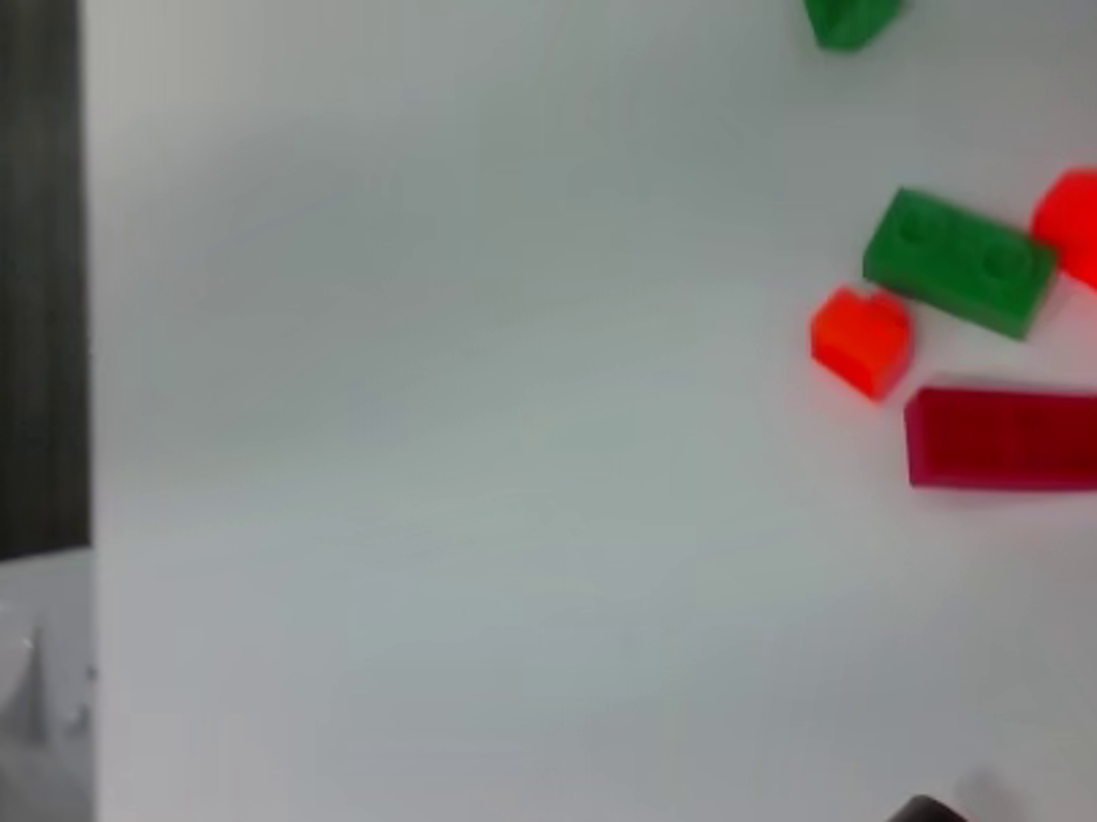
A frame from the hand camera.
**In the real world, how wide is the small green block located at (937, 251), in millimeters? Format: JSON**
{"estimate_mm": 17}

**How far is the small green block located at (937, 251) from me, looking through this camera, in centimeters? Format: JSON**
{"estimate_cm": 29.7}

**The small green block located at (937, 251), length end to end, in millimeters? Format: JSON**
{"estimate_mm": 31}

